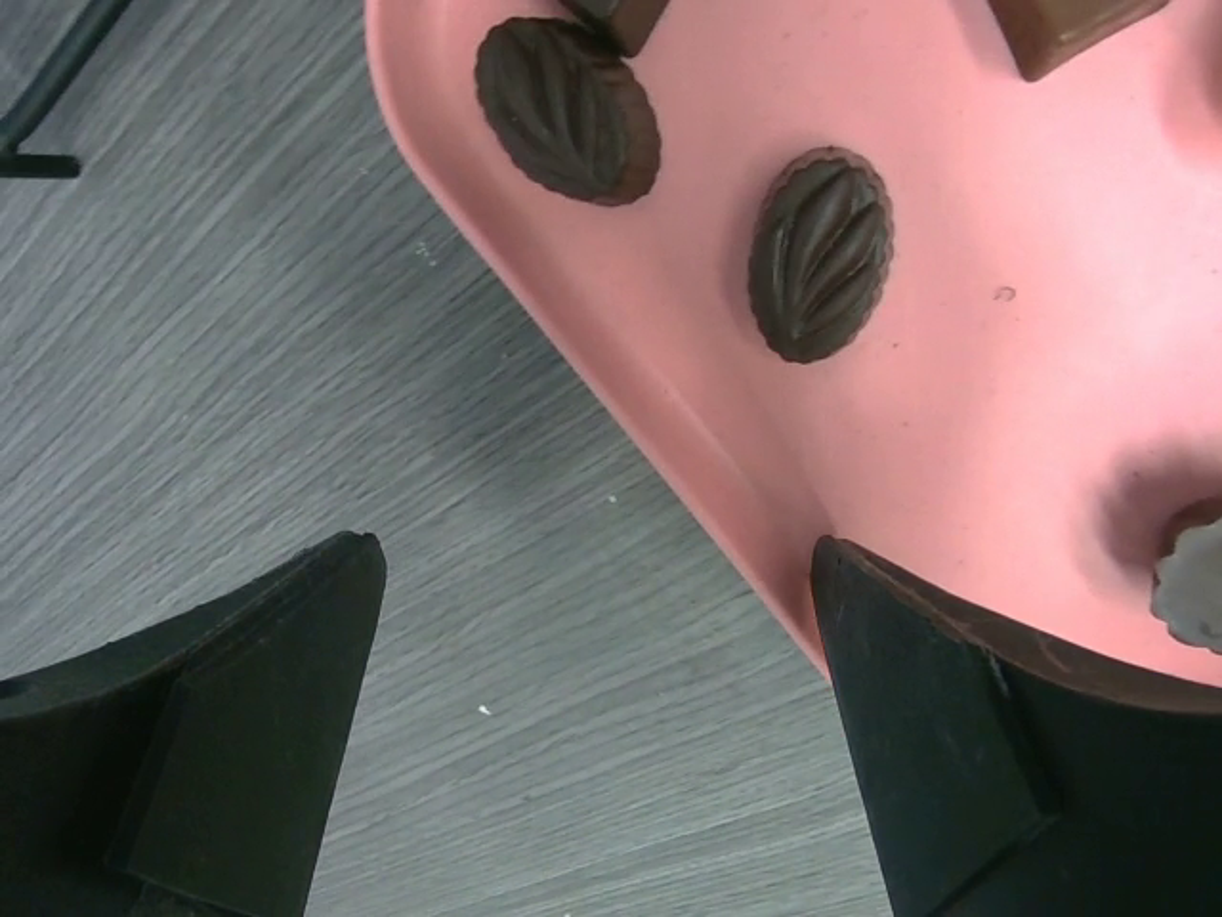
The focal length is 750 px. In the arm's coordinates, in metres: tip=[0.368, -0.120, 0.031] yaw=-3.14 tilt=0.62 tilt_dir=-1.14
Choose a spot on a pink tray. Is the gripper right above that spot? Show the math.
Pink tray: at (1033, 373)
Spot straight below the gripper: (618, 521)
Offset right in the picture ≈ 0.076 m
Offset up in the picture ≈ 0.038 m
Picture right, in the arm's axes = (cos(yaw), sin(yaw)) = (cos(-3.14), sin(-3.14)) = (-1.000, -0.002)
Picture up, in the arm's axes = (-sin(yaw), cos(yaw)) = (0.002, -1.000)
Move = offset right × picture right + offset up × picture up = 0.076 × (-1.000, -0.002) + 0.038 × (0.002, -1.000) = (-0.076, -0.038) m
Goal = tip + move = (0.368, -0.120) + (-0.076, -0.038) = (0.292, -0.158) m
Length of the move = √((-0.076)² + (-0.038)²) = 0.085 m
Lined up (within 0.02 m)? 0.085 ≥ 0.02, so no
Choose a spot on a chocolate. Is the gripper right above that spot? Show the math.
Chocolate: at (566, 106)
Spot straight below the gripper: (618, 521)
Offset right in the picture ≈ -0.005 m
Offset up in the picture ≈ 0.081 m
Picture right, in the arm's axes = (cos(yaw), sin(yaw)) = (cos(-3.14), sin(-3.14)) = (-1.000, -0.002)
Picture up, in the arm's axes = (-sin(yaw), cos(yaw)) = (0.002, -1.000)
Move = offset right × picture right + offset up × picture up = -0.005 × (-1.000, -0.002) + 0.081 × (0.002, -1.000) = (0.005, -0.081) m
Goal = tip + move = (0.368, -0.120) + (0.005, -0.081) = (0.373, -0.201) m
Length of the move = √(0.005² + (-0.081)²) = 0.081 m
Lined up (within 0.02 m)? 0.081 ≥ 0.02, so no
